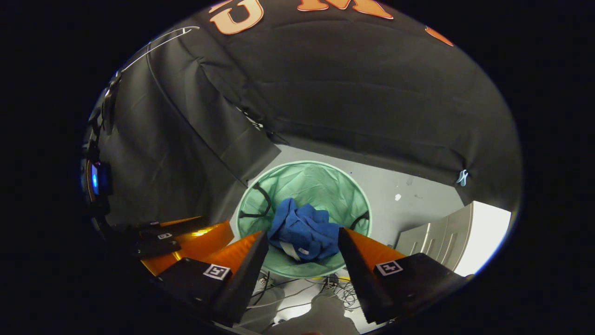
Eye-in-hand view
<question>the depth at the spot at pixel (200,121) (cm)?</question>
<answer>66.6 centimetres</answer>
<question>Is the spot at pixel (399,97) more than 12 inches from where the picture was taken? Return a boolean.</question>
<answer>true</answer>
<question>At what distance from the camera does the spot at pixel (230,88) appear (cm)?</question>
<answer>72.1 centimetres</answer>
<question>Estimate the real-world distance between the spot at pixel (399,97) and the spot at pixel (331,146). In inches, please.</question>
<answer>21.1 inches</answer>
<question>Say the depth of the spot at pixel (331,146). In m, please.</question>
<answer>0.912 metres</answer>
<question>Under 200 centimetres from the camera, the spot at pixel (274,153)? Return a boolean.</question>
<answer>true</answer>
